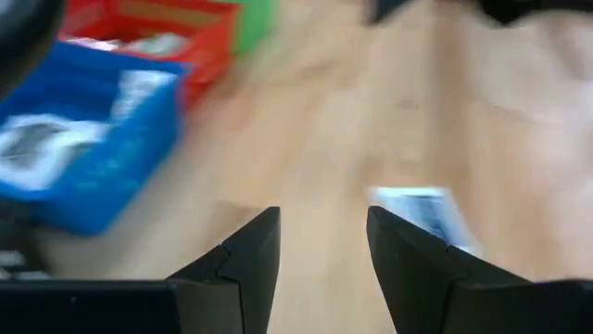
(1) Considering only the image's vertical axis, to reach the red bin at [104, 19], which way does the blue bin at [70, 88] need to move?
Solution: up
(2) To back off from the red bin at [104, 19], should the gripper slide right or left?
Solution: right
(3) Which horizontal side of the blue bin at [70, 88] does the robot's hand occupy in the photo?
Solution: right
